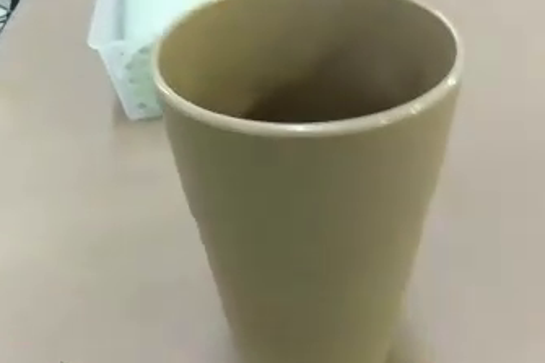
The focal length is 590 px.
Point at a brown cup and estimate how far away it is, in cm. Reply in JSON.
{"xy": [308, 95], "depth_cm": 20.6}
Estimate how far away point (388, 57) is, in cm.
18.5
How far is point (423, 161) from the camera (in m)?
0.149
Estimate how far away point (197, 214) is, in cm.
17.8
